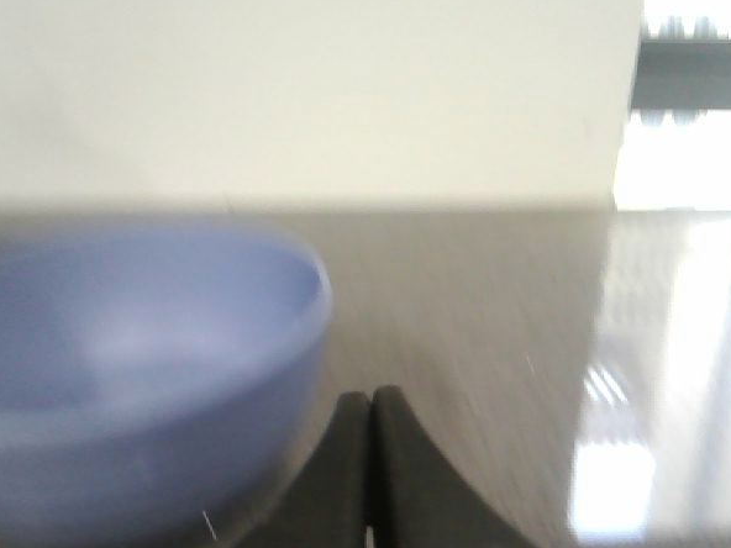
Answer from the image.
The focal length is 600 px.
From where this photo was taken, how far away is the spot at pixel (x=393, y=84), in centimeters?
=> 54.7 cm
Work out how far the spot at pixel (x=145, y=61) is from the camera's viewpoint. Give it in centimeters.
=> 52.5 cm
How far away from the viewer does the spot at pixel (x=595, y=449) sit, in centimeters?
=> 25.7 cm
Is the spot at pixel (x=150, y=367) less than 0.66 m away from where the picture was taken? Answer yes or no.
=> Yes
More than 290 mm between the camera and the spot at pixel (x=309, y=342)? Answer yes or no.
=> No
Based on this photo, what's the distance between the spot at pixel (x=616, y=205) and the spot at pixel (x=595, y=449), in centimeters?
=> 40.7 cm
